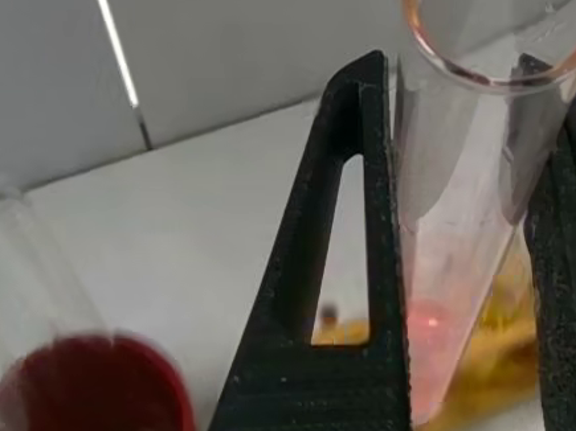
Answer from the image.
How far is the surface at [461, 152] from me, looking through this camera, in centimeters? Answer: approximately 10.4 centimeters
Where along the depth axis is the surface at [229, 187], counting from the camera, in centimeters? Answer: approximately 49.3 centimeters
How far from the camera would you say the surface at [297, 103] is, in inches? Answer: approximately 20.5 inches
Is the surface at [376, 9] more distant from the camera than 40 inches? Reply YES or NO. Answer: NO
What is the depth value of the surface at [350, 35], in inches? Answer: approximately 19.1 inches
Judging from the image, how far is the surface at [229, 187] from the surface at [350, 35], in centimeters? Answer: approximately 11.1 centimeters
